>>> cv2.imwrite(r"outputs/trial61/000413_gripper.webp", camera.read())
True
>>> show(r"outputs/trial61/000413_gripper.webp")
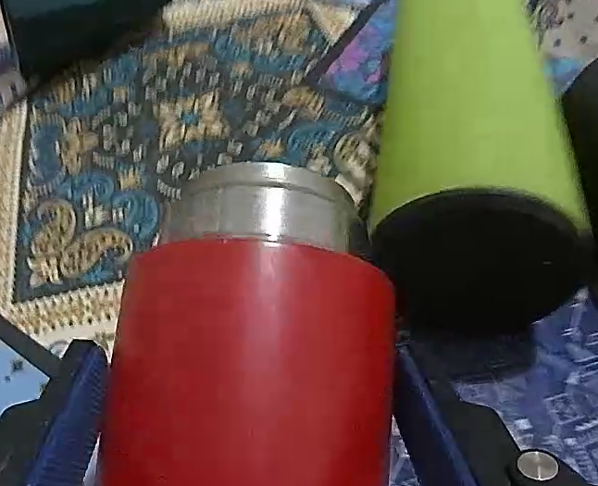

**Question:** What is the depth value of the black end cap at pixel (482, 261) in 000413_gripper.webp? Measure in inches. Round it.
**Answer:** Looks like 6 in.

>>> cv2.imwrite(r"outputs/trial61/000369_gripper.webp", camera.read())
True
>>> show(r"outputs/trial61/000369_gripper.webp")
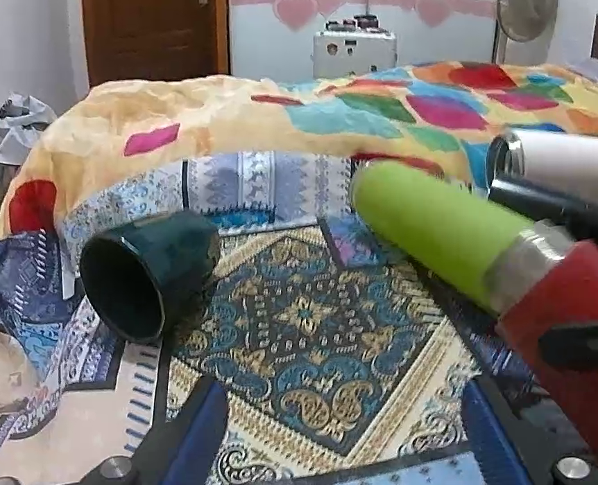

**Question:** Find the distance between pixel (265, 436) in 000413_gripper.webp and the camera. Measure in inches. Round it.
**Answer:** Looks like 3 in.

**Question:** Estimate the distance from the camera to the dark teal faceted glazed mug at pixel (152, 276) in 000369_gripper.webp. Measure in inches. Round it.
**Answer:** I'd say 9 in.

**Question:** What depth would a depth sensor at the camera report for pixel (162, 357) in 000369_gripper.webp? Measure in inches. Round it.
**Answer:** That's 10 in.

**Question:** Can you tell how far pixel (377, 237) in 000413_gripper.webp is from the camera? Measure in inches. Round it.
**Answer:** About 6 in from the camera.

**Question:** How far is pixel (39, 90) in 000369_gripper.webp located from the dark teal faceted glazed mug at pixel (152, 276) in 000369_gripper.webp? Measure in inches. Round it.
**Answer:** I'd say 89 in.

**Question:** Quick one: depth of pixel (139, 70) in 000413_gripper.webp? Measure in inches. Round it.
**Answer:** Maybe 10 in.

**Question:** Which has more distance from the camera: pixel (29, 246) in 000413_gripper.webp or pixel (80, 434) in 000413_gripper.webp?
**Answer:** Pixel (29, 246) in 000413_gripper.webp sits farther back.

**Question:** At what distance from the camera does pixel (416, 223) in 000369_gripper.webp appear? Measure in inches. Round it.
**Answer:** I'd say 11 in.

